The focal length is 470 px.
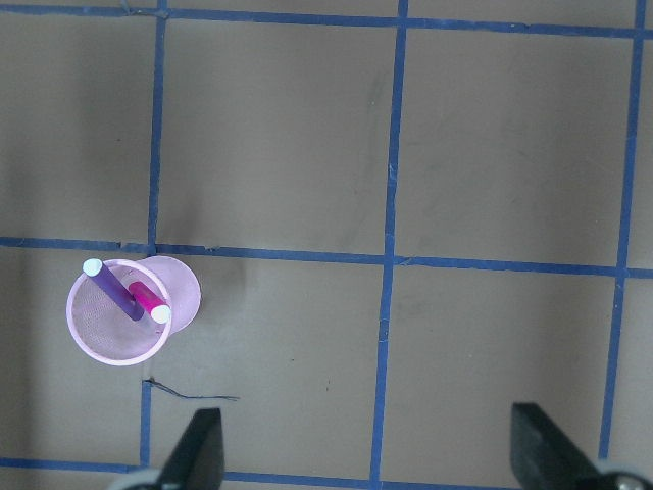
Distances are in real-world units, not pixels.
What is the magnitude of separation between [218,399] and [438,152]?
345 mm

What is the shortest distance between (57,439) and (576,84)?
65.9 cm

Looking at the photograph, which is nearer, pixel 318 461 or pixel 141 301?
pixel 141 301

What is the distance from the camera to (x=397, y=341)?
496mm

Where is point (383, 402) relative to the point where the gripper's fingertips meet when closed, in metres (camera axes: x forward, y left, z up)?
(0.340, -0.046, -0.108)

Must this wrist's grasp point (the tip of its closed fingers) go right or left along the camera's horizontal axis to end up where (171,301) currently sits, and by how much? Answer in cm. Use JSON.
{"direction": "left", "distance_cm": 14.9}

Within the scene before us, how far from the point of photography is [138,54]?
483mm

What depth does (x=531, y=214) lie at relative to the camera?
486mm

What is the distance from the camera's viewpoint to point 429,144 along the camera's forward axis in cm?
48.3

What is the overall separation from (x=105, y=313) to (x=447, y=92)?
0.399 m

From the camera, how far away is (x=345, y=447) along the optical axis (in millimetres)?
503

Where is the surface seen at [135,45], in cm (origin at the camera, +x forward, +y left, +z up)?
(48.3, 19.7, 20.4)

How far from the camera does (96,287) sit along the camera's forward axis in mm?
431

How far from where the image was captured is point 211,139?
19.18 inches

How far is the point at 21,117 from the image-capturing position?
490 millimetres

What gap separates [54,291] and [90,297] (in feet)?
0.342

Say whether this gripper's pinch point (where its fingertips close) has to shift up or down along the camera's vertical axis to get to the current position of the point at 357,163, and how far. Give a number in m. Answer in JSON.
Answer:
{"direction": "up", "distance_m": 0.141}

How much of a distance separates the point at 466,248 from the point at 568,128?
159 mm

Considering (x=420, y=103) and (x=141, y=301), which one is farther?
(x=420, y=103)

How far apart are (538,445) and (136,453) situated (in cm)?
49.4

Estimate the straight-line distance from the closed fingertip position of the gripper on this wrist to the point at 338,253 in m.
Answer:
0.335

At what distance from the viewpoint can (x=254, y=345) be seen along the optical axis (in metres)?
0.499

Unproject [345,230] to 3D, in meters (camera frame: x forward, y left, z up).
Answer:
(0.490, -0.017, 0.015)

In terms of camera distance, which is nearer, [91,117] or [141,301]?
[141,301]

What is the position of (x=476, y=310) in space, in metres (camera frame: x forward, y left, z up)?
(0.492, -0.154, -0.068)
